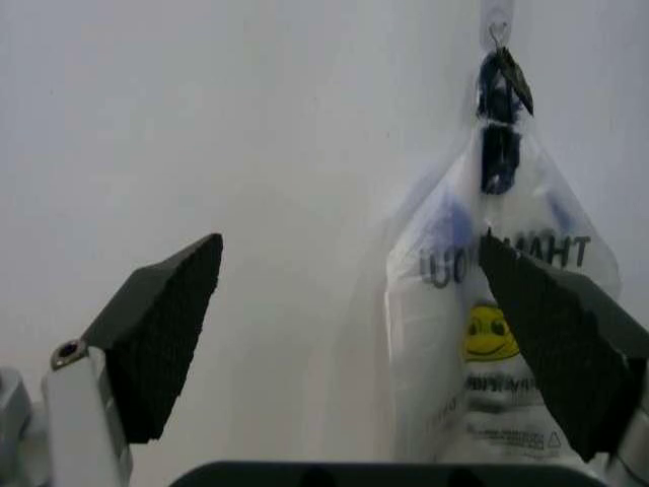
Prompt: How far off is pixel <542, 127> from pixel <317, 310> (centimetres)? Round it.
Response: approximately 33 centimetres

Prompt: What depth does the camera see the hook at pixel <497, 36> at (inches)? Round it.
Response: approximately 15 inches

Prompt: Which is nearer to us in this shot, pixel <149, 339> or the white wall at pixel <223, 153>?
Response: pixel <149, 339>

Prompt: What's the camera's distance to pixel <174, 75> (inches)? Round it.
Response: approximately 13 inches

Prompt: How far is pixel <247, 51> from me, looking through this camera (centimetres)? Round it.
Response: approximately 34 centimetres

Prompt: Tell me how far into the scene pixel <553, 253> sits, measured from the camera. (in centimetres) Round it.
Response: approximately 41 centimetres

